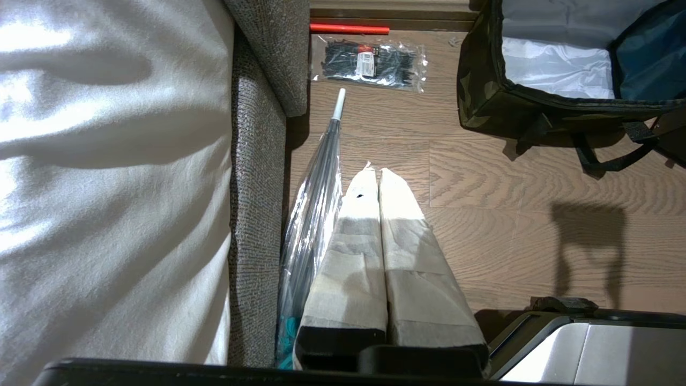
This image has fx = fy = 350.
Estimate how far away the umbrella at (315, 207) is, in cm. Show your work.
Real size ≈ 44.7 cm
Endpoints: (275, 355), (341, 114)
Size in pixels = √((341 - 275)² + (355 - 114)²) = 250 px
Distance = focal length · real size / size in pixels = 350 · 44.7 / 250 = 62.6 cm
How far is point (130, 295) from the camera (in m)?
0.184
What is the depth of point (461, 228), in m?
0.647
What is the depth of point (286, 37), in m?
0.391
